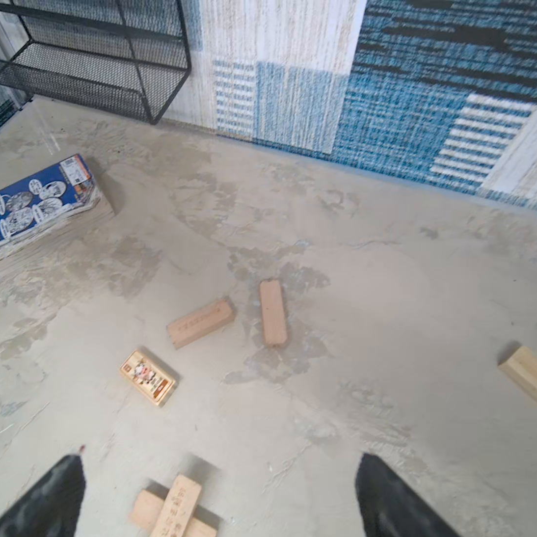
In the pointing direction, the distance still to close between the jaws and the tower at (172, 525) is 3.9 inches.
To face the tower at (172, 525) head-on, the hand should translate 1.5 inches to the left and 7.7 inches down.
